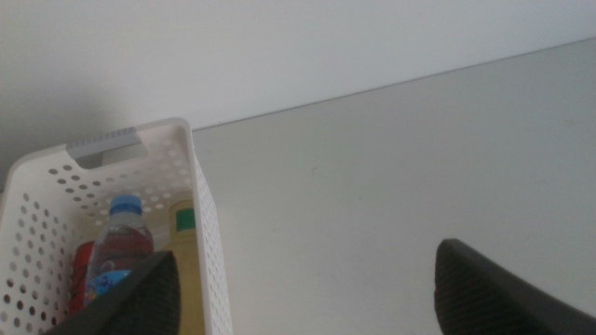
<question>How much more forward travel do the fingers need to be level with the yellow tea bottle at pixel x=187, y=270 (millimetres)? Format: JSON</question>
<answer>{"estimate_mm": 260}</answer>
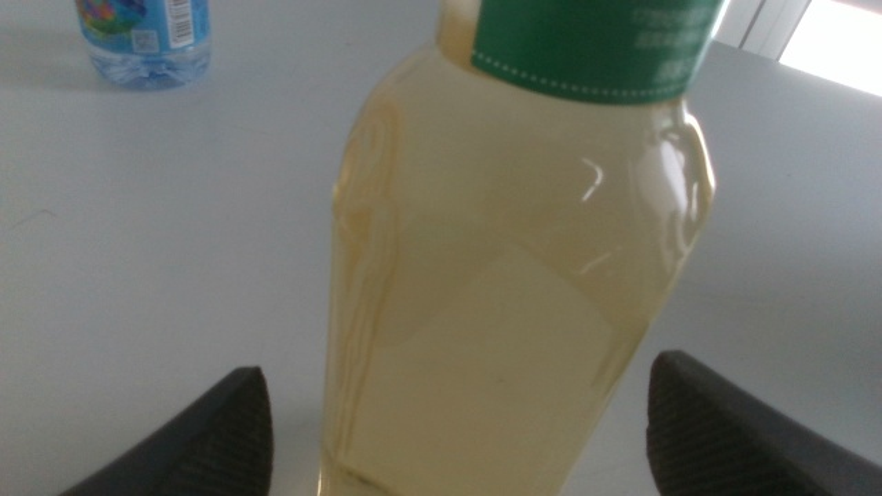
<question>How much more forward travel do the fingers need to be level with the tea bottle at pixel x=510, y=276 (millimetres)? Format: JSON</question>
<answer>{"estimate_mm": 157}</answer>
